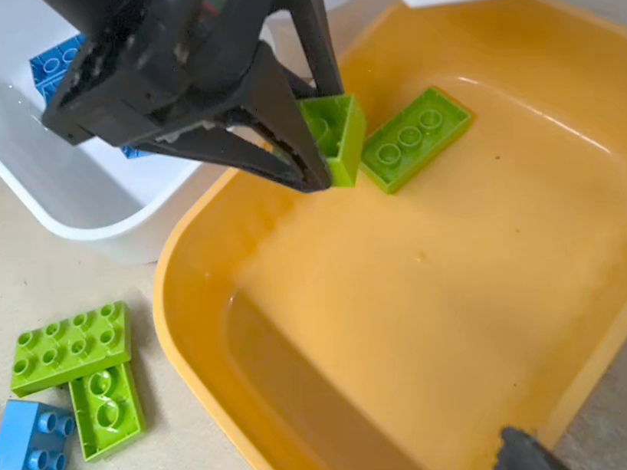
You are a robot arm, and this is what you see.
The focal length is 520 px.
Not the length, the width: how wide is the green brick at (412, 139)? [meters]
0.035 m
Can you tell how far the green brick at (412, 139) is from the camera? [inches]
12.0 in
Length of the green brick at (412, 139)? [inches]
2.6 in
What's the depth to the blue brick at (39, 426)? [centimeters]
25.7 cm
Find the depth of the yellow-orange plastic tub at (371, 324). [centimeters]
26.5 cm
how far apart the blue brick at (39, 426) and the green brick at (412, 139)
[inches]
9.7 in
